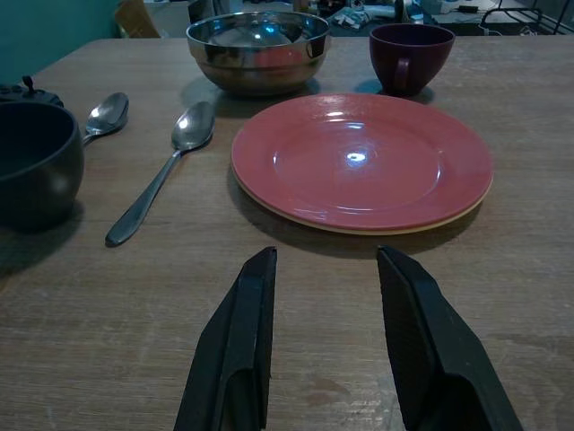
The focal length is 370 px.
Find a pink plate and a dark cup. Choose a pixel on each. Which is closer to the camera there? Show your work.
Pink plate: at (355, 163), depth ≈ 30.3 cm
Dark cup: at (409, 53), depth ≈ 37.7 cm
Comparison: 30.3 < 37.7
Closer: pink plate
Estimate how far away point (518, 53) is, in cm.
53.9
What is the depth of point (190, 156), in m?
0.339
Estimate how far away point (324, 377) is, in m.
0.173
